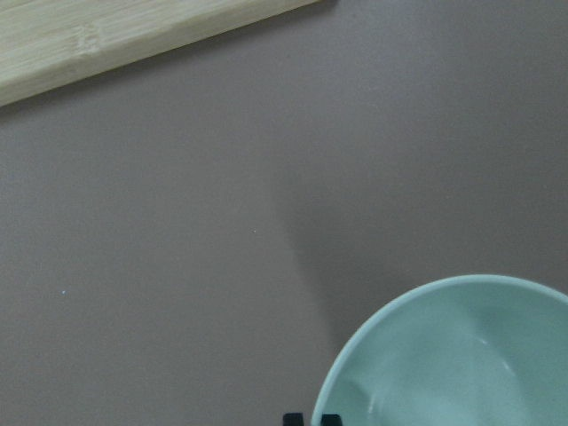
Give me the direct distance from the spot at (478, 82) to the spot at (42, 401). Measure in centimetres. Just about 27.8 cm.
Guess how far the spot at (261, 31) is from the lens. Measure in centimetres. Somewhere near 23.1 cm.
camera to the spot at (478, 82) distance pls
Measure in centimetres. The spot at (478, 82) sits about 23.0 cm away.
How distant is the spot at (166, 382) from the spot at (145, 135), in centimetres? Best guess: 12.5 cm.
Give the depth of the spot at (152, 74) relative to the camera. Measure in centimetres. Looks like 22.4 cm.
Estimate the distance from the camera to the spot at (166, 382). Measure in centimetres. That's 19.7 cm.
In three-dimensional space, how far apart are the spot at (261, 31) and the spot at (269, 343), in centimetres? They're about 16.8 cm apart.
Give me the range from the camera to the spot at (145, 135). Measure in centimetres. 21.8 cm or so.
